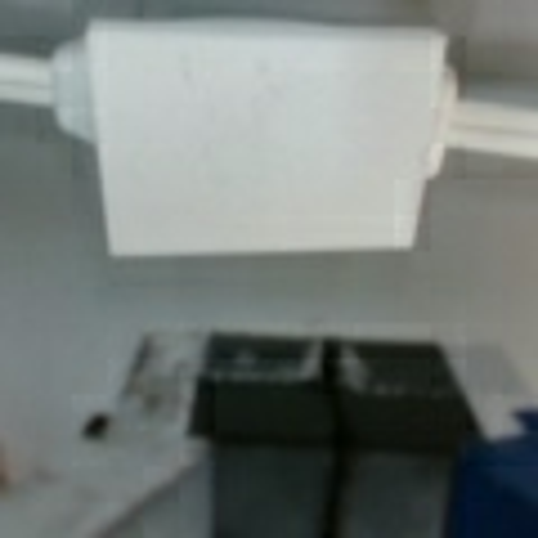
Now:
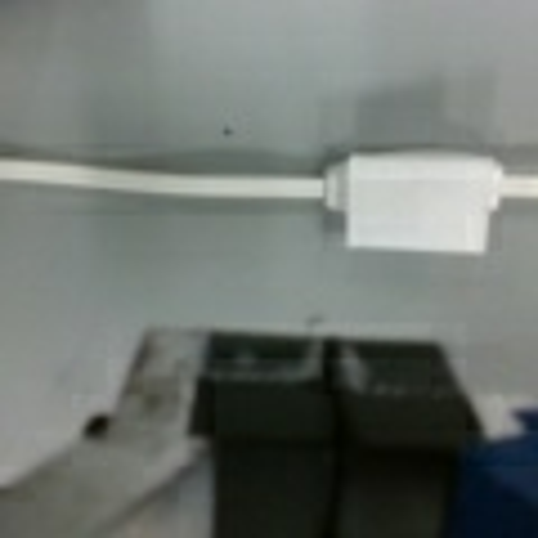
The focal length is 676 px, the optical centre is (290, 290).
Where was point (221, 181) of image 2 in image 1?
out of view
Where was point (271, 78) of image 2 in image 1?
out of view
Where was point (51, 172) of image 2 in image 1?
out of view
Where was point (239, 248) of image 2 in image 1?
out of view
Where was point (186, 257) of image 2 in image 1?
out of view
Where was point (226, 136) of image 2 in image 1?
out of view
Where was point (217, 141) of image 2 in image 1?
out of view
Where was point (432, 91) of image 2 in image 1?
out of view
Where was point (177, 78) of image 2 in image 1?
out of view
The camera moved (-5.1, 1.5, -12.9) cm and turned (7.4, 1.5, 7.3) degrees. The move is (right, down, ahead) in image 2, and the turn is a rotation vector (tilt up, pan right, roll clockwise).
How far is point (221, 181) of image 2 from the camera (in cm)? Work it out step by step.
In image 1: out of view, so can't triangulate
Estimated depth ≈ 23.5 cm
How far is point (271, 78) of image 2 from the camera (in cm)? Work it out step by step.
In image 1: out of view, so can't triangulate
Estimated depth ≈ 22.5 cm
